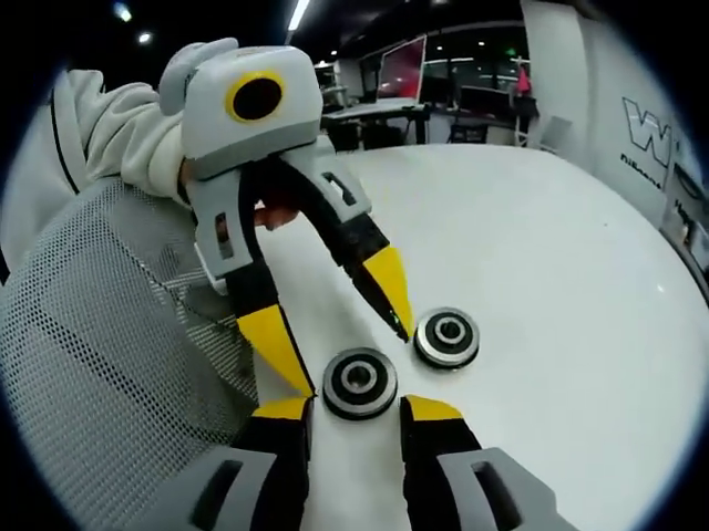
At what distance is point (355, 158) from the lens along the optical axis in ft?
1.574

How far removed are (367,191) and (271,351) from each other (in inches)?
11.55

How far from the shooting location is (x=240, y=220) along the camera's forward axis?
0.342ft

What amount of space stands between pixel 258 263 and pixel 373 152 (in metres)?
0.521

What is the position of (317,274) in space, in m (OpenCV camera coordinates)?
(-0.037, -0.006, 0.213)

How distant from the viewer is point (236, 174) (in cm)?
10.6

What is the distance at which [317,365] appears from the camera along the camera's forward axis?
0.149 m

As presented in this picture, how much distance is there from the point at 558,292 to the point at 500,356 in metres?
0.110

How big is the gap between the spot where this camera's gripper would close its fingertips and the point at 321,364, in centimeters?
3.7

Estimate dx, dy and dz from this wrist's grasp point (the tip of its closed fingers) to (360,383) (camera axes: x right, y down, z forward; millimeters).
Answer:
(-2, -5, -5)

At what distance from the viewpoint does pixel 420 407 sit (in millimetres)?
90

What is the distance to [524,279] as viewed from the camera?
183 mm

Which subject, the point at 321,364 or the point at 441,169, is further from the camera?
the point at 441,169

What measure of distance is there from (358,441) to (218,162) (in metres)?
0.170

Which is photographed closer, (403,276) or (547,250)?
(403,276)

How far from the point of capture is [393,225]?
26.1 centimetres

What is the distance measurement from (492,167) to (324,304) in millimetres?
487

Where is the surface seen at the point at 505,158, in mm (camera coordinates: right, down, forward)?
(410, -339, 485)

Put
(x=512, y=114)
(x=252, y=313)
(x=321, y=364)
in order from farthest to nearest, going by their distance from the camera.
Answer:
(x=512, y=114) > (x=321, y=364) > (x=252, y=313)

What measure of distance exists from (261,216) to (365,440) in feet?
0.521

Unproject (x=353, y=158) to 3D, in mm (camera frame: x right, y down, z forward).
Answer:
(-8, -279, 480)

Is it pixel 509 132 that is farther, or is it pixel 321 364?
pixel 509 132

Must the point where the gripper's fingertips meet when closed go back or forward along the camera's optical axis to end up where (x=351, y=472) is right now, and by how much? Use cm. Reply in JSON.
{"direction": "back", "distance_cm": 2.8}

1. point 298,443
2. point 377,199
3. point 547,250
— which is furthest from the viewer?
point 377,199

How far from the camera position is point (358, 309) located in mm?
181

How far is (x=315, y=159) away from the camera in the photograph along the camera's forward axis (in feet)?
0.397

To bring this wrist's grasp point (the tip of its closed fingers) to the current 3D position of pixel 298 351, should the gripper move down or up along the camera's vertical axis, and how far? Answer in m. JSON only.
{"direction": "up", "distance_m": 0.028}
